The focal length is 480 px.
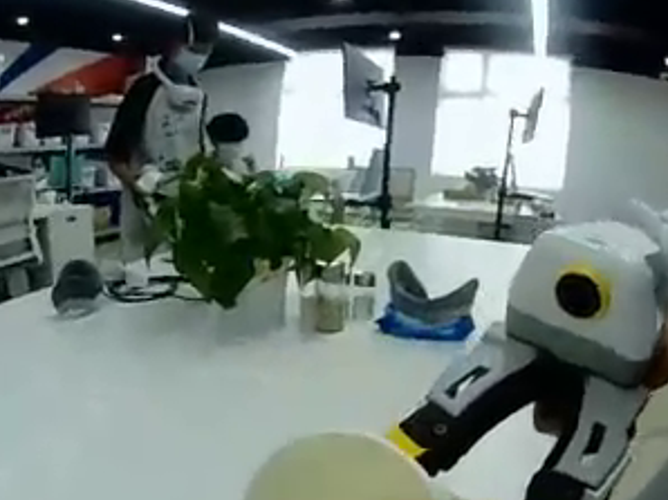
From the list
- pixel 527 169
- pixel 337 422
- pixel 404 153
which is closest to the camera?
pixel 337 422

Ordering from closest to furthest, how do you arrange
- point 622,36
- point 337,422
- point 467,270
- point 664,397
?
point 337,422
point 467,270
point 664,397
point 622,36

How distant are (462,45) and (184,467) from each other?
598.8 centimetres

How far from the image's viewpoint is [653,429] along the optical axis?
171.4 cm

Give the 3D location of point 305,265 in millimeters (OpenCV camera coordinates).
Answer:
(-53, 28, 885)

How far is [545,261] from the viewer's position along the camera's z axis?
0.20 meters

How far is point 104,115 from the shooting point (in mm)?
5384

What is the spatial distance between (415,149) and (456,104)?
75.2 centimetres

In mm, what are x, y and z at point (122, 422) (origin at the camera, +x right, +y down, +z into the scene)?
(-277, 204, 527)

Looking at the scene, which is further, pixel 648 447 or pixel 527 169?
pixel 527 169

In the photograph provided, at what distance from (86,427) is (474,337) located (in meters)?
0.66

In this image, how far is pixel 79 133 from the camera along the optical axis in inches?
140.42

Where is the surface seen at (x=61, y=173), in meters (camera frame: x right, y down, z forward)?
(-2.335, -0.658, 3.491)

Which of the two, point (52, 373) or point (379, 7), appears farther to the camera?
point (379, 7)

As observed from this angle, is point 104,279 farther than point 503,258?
No

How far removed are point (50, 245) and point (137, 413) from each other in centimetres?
266.1

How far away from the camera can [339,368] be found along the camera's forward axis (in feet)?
2.32

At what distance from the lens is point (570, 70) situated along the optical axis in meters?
4.91

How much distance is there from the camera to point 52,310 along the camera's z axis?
0.90 m

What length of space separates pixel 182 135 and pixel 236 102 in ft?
16.63

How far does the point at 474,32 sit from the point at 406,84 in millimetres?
1075

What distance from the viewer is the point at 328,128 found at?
5920 millimetres

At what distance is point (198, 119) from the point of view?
175.1cm
